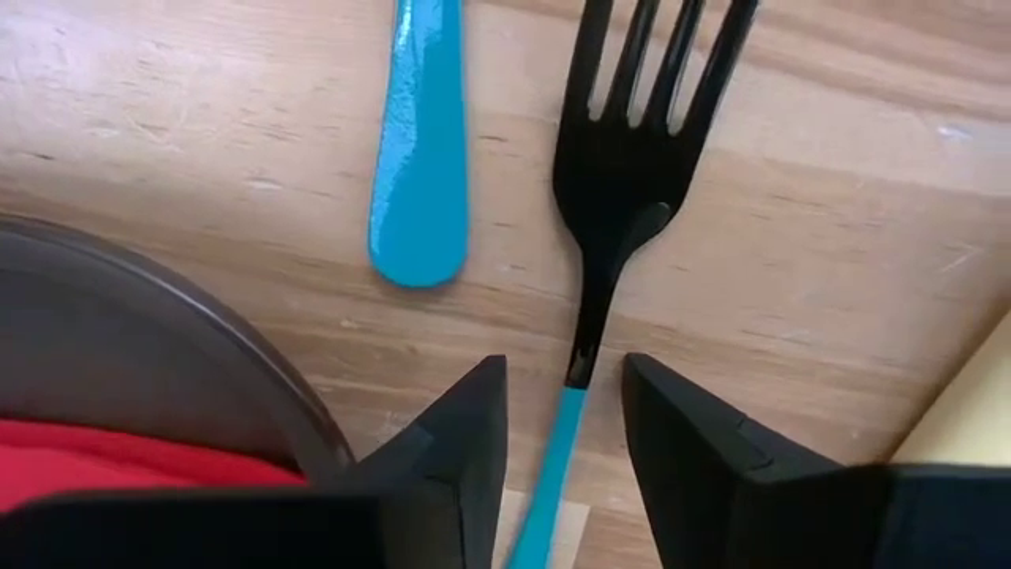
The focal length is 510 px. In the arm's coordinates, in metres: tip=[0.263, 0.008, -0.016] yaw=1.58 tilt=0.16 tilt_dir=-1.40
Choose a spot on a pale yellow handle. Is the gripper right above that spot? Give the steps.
Pale yellow handle: at (959, 435)
Where the gripper would land: (562, 373)
Offset right in the picture ≈ 0.081 m
Offset up in the picture ≈ -0.008 m
Picture right, in the arm's axes = (cos(yaw), sin(yaw)) = (cos(1.58), sin(1.58)) = (-0.009, 1.000)
Picture up, in the arm's axes = (-sin(yaw), cos(yaw)) = (-1.000, -0.009)
Move = offset right × picture right + offset up × picture up = 0.081 × (-0.009, 1.000) + (-0.008) × (-1.000, -0.009) = (0.007, 0.081) m
Goal = tip + move = (0.263, 0.008) + (0.007, 0.081) = (0.270, 0.089) m
Distance to move = √(0.007² + 0.081²) = 0.081 m
Lined up (within 0.02 m)? 0.081 ≥ 0.02, so no
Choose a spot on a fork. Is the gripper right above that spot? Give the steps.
Fork: at (626, 163)
Where the gripper would land: (562, 373)
Offset right in the picture ≈ 0.010 m
Offset up in the picture ≈ 0.044 m
Picture right, in the arm's axes = (cos(yaw), sin(yaw)) = (cos(1.58), sin(1.58)) = (-0.009, 1.000)
Picture up, in the arm's axes = (-sin(yaw), cos(yaw)) = (-1.000, -0.009)
Move = offset right × picture right + offset up × picture up = 0.010 × (-0.009, 1.000) + 0.044 × (-1.000, -0.009) = (-0.044, 0.010) m
Goal = tip + move = (0.263, 0.008) + (-0.044, 0.010) = (0.219, 0.018) m
Distance to move = √((-0.044)² + 0.010²) = 0.045 m
Lined up (within 0.02 m)? 0.045 ≥ 0.02, so no
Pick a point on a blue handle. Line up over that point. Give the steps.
Blue handle: at (419, 187)
Where the gripper would land: (562, 373)
Offset right in the picture ≈ -0.028 m
Offset up in the picture ≈ 0.039 m
Picture right, in the arm's axes = (cos(yaw), sin(yaw)) = (cos(1.58), sin(1.58)) = (-0.009, 1.000)
Picture up, in the arm's axes = (-sin(yaw), cos(yaw)) = (-1.000, -0.009)
Move = offset right × picture right + offset up × picture up = -0.028 × (-0.009, 1.000) + 0.039 × (-1.000, -0.009) = (-0.039, -0.028) m
Goal = tip + move = (0.263, 0.008) + (-0.039, -0.028) = (0.224, -0.020) m
Distance to move = √((-0.039)² + (-0.028)²) = 0.048 m
Lined up already (within 0.02 m)? 0.048 ≥ 0.02, so no
